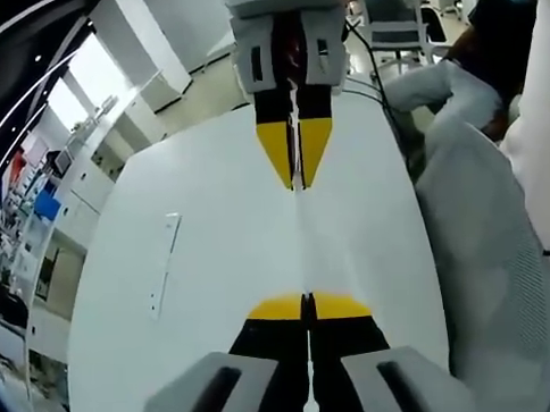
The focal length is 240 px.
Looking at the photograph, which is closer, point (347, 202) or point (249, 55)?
point (249, 55)

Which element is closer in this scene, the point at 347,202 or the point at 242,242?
the point at 347,202

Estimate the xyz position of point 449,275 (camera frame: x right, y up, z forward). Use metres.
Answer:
(0.272, -0.121, 0.300)

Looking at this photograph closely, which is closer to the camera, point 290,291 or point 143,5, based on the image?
point 290,291

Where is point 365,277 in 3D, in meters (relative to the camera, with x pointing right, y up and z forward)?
(0.142, -0.119, 0.357)

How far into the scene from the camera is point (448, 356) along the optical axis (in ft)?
0.746

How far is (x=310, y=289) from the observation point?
0.386 meters

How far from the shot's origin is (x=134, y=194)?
84.3cm

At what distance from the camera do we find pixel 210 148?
77.0cm

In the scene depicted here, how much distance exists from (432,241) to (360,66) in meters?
2.320

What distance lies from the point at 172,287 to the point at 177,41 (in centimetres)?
517.5

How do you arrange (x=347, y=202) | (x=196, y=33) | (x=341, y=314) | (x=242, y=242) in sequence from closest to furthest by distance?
(x=341, y=314) < (x=347, y=202) < (x=242, y=242) < (x=196, y=33)

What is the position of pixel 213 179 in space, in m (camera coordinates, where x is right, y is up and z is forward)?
(-0.177, 0.071, 0.665)

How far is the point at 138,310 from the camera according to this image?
1.703 ft

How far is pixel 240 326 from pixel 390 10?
197.2 cm

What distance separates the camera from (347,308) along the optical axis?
0.302ft

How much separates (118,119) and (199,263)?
3.015 metres

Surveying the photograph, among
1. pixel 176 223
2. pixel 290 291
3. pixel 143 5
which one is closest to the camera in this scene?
pixel 290 291

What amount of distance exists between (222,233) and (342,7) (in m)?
0.497

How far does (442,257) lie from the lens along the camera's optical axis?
321 millimetres

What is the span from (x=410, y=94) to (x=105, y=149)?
376.8 centimetres

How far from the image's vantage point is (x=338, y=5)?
0.108m

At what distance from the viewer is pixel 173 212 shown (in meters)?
0.664
